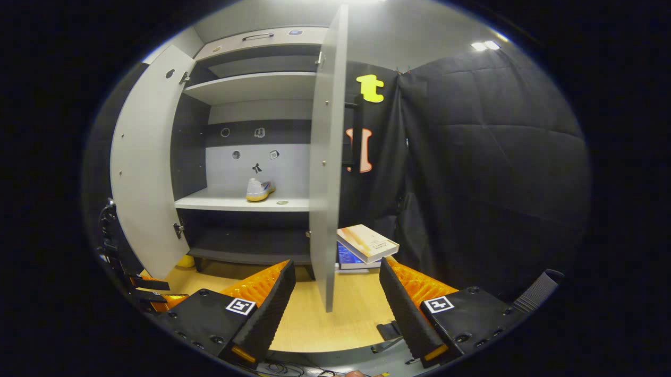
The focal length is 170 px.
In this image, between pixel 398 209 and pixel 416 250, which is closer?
pixel 416 250

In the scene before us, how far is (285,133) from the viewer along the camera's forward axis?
65.9 cm

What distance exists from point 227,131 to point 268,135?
198mm

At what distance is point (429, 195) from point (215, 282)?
1110mm

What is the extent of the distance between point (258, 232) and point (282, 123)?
1.710 ft

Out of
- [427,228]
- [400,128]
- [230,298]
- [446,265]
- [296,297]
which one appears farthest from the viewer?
[400,128]

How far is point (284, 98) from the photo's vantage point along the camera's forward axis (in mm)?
606

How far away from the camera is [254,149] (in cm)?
64.5

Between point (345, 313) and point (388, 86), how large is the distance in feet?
4.795

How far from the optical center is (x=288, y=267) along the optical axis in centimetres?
12.9

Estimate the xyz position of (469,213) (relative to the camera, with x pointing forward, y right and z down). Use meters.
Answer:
(0.600, 0.622, 0.129)

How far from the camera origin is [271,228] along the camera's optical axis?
67.0cm

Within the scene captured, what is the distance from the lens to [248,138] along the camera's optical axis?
24.72 inches

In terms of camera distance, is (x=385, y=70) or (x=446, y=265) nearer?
(x=446, y=265)

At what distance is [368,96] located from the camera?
973 mm

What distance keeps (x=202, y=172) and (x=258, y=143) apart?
11.77 inches

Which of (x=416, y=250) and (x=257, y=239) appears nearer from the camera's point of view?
(x=257, y=239)

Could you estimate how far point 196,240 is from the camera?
46.0 centimetres

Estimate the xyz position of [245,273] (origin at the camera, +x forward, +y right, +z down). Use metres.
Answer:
(0.477, -0.329, 0.347)

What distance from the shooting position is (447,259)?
2.274 feet

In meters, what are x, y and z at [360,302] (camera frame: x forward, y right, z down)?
(0.394, 0.074, 0.386)

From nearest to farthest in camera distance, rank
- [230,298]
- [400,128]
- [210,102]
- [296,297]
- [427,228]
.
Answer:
[230,298], [296,297], [210,102], [427,228], [400,128]

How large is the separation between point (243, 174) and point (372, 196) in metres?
0.796
